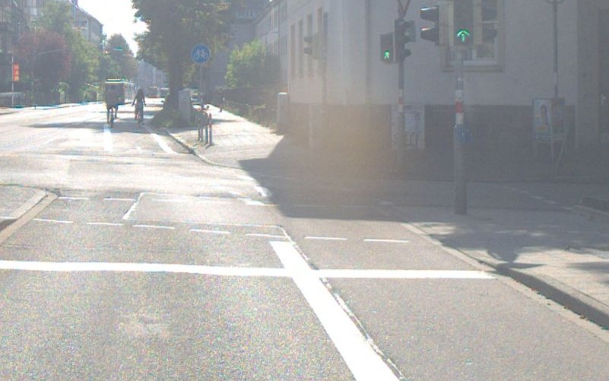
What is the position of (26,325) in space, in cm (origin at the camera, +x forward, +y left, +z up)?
(834, 190, -88)

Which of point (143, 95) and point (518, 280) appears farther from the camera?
point (143, 95)

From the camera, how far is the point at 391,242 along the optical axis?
13887 millimetres

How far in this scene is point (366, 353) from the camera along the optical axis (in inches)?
305

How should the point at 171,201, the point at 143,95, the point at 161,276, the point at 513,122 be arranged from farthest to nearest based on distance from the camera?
1. the point at 143,95
2. the point at 513,122
3. the point at 171,201
4. the point at 161,276

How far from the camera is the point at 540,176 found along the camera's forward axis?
23.9m

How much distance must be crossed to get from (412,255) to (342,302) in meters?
3.18

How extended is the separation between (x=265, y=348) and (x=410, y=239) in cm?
655

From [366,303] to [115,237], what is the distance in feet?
15.0

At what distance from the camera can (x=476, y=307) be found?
958 cm

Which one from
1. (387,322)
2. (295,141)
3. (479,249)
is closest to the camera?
(387,322)

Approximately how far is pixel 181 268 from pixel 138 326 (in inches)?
109

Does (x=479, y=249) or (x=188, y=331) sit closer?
(x=188, y=331)

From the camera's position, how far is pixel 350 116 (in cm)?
3045

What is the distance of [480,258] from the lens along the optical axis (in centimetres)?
1276

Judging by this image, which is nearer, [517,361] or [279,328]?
[517,361]

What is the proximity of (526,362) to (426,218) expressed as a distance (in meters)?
9.21

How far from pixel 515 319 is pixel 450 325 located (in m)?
0.56

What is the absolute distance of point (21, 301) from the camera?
30.2ft

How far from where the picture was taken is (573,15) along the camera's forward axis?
28.8m

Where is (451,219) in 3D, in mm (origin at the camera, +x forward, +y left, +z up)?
(16848, -1965, -364)

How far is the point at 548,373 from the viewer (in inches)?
290

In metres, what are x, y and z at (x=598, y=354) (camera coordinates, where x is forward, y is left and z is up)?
(7.96, -1.82, -0.97)
